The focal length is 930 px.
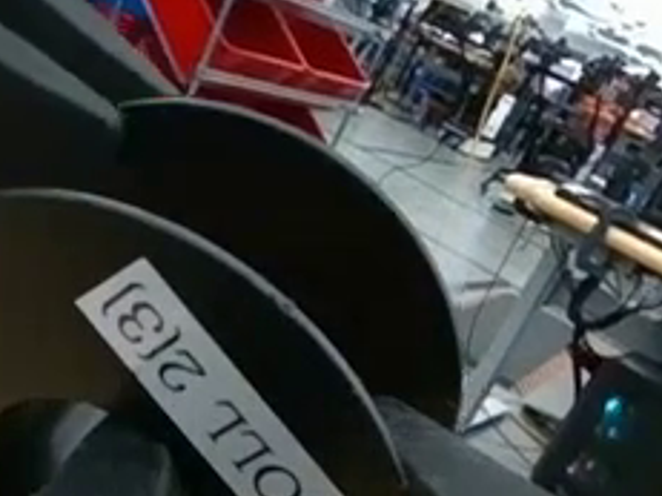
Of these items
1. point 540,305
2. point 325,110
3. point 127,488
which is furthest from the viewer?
point 325,110

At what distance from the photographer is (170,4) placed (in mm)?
3087

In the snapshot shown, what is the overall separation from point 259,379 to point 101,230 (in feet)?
0.065

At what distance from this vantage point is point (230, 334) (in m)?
0.083

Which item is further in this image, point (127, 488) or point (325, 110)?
point (325, 110)

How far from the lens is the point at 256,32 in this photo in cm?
330.4

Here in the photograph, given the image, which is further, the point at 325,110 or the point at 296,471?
the point at 325,110

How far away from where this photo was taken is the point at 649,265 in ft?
7.320

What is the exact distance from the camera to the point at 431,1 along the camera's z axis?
5146 millimetres

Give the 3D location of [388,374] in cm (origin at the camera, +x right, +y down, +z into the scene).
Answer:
(0.6, 1.5, 11.0)

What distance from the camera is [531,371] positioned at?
3173mm

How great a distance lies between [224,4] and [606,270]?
142.8cm

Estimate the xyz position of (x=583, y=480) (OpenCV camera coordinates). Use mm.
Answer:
(630, 595, 2466)

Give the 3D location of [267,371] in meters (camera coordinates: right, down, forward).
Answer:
(-0.006, 0.011, 0.083)

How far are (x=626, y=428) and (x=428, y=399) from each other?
95.79 inches

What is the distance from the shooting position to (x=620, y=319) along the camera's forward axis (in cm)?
253.8

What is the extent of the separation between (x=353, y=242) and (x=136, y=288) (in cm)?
3.2

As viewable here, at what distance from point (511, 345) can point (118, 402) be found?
274.5 cm

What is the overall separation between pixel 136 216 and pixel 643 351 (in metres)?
2.557

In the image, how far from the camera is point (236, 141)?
10.7 centimetres

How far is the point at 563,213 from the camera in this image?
2320 millimetres

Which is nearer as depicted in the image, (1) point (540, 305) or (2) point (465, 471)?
(2) point (465, 471)

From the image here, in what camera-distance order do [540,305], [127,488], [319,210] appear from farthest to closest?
[540,305] → [319,210] → [127,488]
